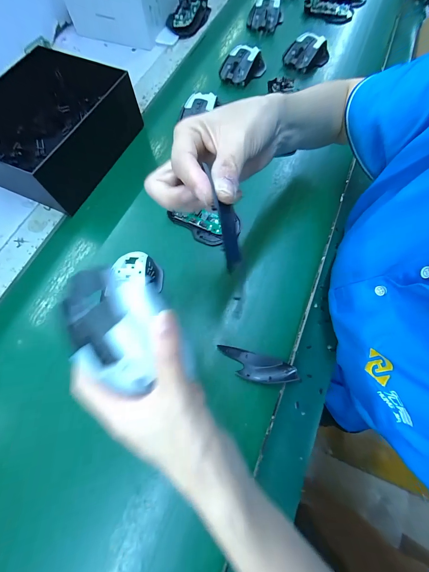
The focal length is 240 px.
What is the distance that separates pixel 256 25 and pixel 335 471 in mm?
1404

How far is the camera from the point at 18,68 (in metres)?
0.40

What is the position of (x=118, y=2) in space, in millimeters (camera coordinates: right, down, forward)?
(-187, -556, 490)

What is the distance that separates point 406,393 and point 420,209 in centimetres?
15.3

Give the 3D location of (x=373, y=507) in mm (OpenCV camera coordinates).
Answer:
(576, 802, 857)

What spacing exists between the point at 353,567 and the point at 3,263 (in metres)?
0.70

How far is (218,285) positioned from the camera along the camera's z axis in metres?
0.40

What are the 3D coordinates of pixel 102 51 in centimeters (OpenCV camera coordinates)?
(-25.2, -53.4, 56.8)

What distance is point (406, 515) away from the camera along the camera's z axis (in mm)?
851

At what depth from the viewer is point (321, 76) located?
2.259 ft

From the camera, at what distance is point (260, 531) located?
0.478 ft

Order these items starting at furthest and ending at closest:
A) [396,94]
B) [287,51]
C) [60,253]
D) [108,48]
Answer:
[108,48]
[287,51]
[60,253]
[396,94]

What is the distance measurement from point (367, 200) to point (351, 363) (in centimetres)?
18.8

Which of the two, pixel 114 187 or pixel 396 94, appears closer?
pixel 396 94

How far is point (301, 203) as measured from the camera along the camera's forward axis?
43.0 centimetres

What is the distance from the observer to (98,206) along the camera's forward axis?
0.42 meters

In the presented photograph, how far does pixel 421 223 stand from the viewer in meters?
0.20

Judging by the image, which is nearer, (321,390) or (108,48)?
(321,390)

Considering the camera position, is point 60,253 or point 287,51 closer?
point 60,253

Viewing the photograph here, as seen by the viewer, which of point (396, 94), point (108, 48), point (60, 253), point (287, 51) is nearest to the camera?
point (396, 94)

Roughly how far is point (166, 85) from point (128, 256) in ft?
1.29

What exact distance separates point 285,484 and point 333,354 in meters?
0.16

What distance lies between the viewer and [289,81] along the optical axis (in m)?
0.48
